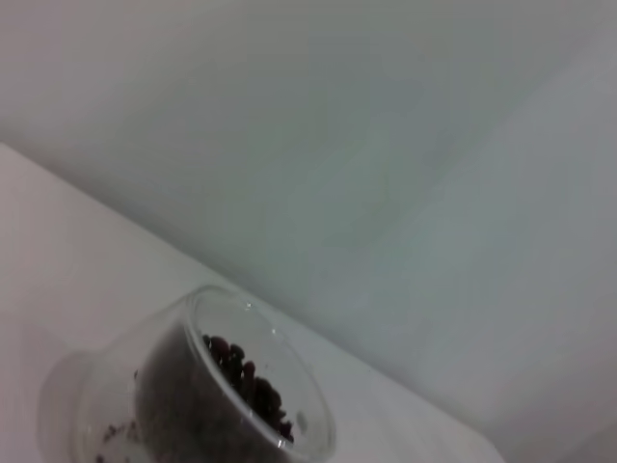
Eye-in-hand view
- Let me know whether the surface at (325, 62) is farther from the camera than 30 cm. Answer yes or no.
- Yes
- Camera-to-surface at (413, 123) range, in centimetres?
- 50.7 cm
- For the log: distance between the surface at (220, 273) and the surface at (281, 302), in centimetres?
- 8.2 cm
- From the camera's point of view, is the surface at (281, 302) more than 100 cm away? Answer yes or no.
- No
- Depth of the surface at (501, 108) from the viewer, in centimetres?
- 53.2 cm
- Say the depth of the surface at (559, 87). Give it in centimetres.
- 54.1 cm
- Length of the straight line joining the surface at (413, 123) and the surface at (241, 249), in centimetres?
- 18.6 cm
